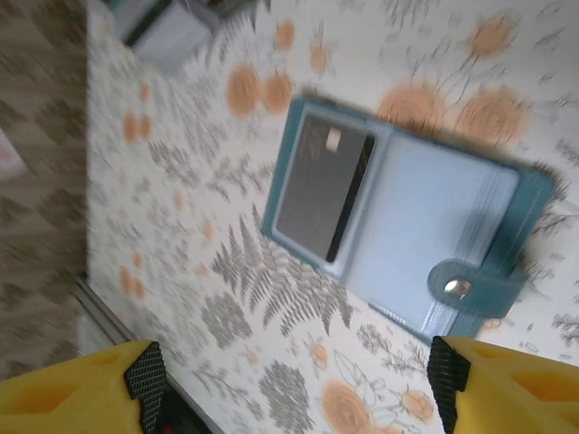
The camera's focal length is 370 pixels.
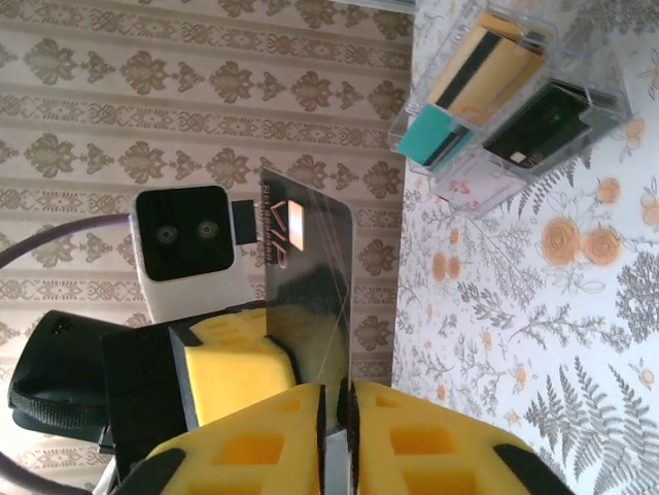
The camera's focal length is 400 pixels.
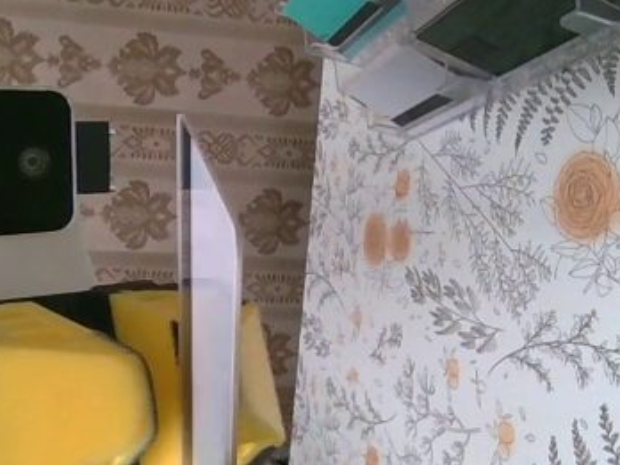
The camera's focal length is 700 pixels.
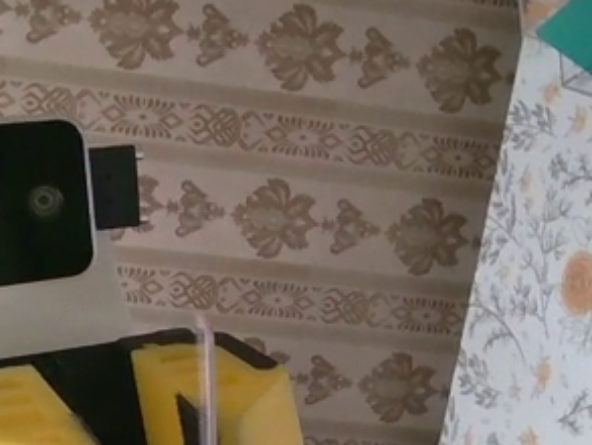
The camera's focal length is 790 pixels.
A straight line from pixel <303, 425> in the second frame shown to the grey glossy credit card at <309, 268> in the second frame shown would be 4.0 cm long.
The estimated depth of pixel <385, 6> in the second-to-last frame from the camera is 38.4 cm.
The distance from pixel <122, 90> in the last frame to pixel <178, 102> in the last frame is 4.7 cm.
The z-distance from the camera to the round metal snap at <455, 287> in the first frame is 15.3 cm.
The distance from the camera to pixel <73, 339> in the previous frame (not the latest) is 12.8 cm.
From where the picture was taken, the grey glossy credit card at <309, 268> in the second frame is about 10.0 cm away.
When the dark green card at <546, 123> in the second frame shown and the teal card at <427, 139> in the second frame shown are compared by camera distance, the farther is the teal card.
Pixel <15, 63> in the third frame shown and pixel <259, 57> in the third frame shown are 23.4 cm apart.
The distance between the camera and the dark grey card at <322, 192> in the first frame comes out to 23.4 cm.
